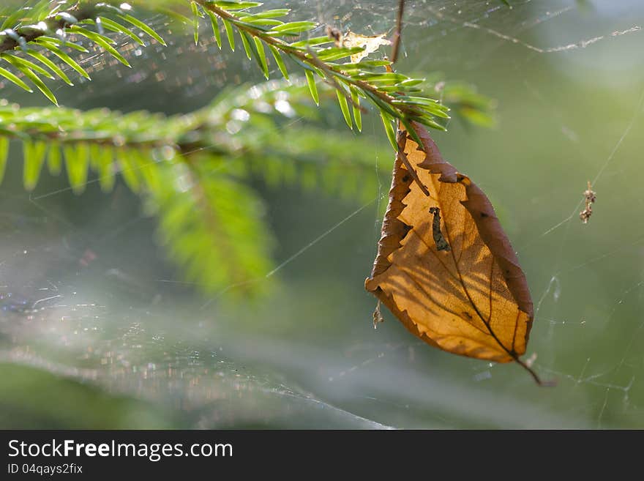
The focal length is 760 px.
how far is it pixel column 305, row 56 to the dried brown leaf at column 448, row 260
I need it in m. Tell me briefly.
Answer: Straight line: 0.042 meters.
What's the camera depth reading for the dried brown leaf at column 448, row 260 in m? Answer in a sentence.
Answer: That's 0.130 meters.
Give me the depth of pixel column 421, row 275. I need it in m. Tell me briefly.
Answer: Roughly 0.130 meters from the viewpoint.
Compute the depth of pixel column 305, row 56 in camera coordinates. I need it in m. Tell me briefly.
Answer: 0.129 meters or so.
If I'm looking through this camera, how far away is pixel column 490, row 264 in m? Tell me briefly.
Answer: Looks like 0.128 meters.
